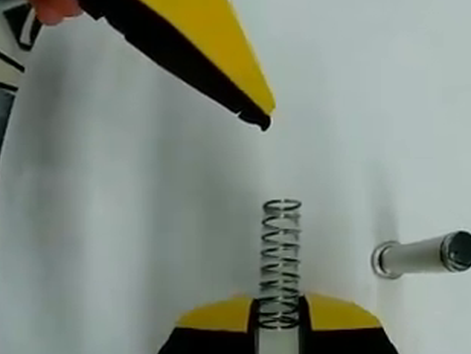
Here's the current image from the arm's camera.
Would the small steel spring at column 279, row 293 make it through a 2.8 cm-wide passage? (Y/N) Y
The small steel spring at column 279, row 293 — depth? 12.0 cm
